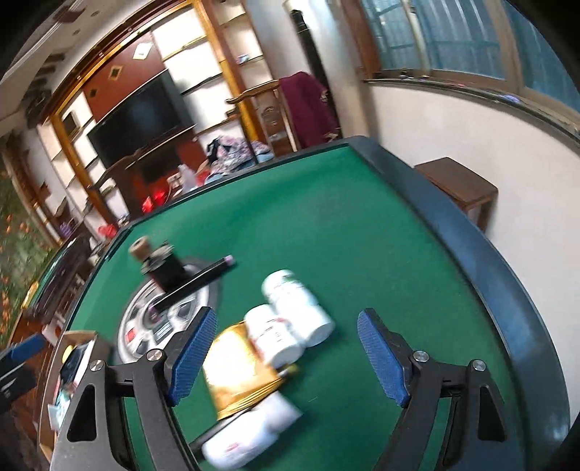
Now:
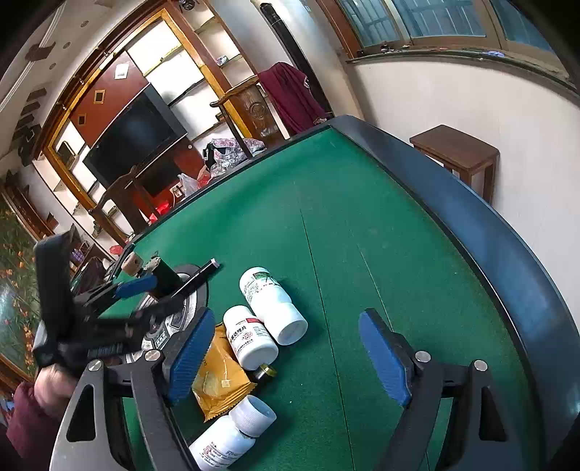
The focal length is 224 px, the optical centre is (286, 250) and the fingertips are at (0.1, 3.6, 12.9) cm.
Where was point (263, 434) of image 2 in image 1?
[286, 430]
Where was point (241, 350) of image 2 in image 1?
[270, 349]
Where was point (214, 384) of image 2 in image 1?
[235, 381]
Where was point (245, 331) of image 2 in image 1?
[274, 330]
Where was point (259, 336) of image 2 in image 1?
[288, 336]
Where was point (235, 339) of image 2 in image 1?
[261, 338]
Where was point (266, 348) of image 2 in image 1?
[293, 348]
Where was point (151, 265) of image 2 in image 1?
[161, 252]
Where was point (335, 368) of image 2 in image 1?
[356, 369]
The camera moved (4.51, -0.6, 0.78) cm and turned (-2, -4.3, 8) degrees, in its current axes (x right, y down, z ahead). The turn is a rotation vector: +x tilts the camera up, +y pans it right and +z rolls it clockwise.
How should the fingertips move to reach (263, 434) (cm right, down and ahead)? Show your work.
Match in image 1: (286, 430)
Lens distortion: too large to triangulate
Depth ≈ 13.1 cm
Right of the camera ≈ -1.8 cm
Down from the camera ≈ 14.6 cm
From the fingertips = (right, down, depth) - fingertips = (-1.8, 14.6, 13.1) - (0.1, 3.6, 12.9) = (-1.9, 11.0, 0.2) cm
If I closed now, would that point be between the fingertips? no
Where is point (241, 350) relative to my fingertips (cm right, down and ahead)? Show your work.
Match in image 1: (270, 349)
Lens distortion: small
With the camera's turn undone = (270, 349) rotated by (2, 4.3, -8) degrees = (300, 340)
Shift in x = 300 - 241 = 59 px
Pixels from centre = 300 - 286 = 14 px
Depth = (focal length × move right - pixels from centre × move ahead) / shift = (224 × 4.51 - 14 × 0.78) / 59 = (1010.24 - 10.92) / 59 = 999.32 / 59 = 16.9 cm
Right of the camera ≈ -3.7 cm
Down from the camera ≈ 8.3 cm
From the fingertips = (right, down, depth) - fingertips = (-3.7, 8.3, 16.9) - (0.1, 3.6, 12.9) = (-3.8, 4.7, 4.0) cm
If I closed now, would that point be between the fingertips? no
